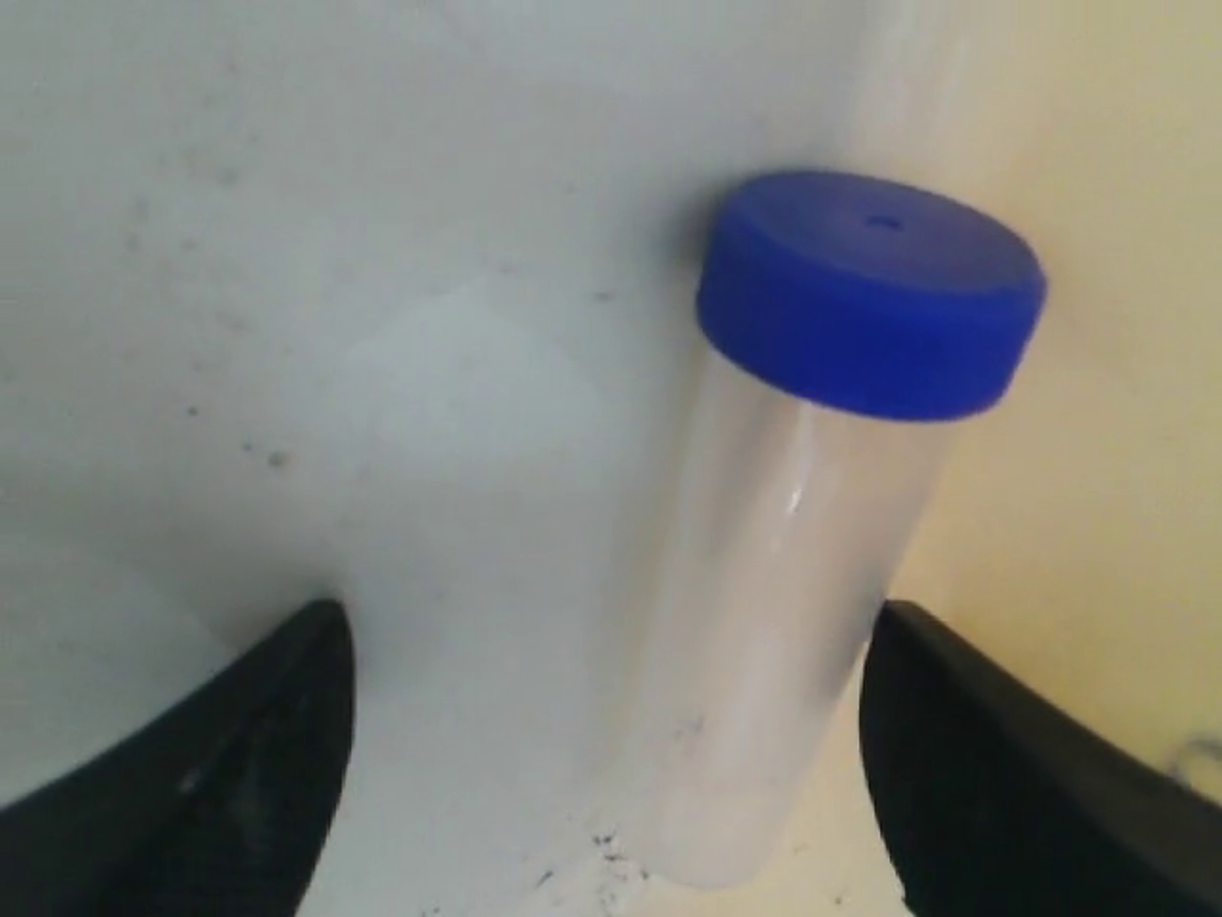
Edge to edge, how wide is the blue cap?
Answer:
3.2 centimeters
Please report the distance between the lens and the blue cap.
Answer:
8.4 centimeters
